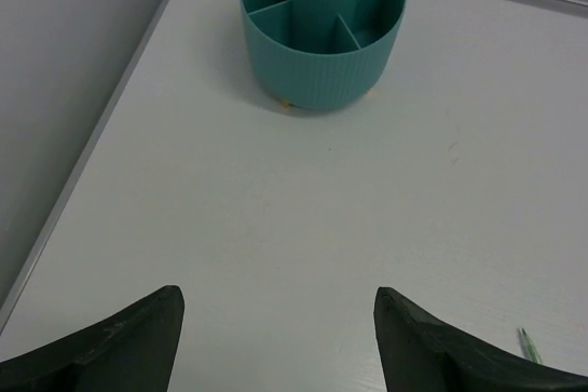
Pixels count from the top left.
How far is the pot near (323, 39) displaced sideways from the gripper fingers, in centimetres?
Right: 3.4 centimetres

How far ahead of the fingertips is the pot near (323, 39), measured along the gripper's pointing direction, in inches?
12.4 inches

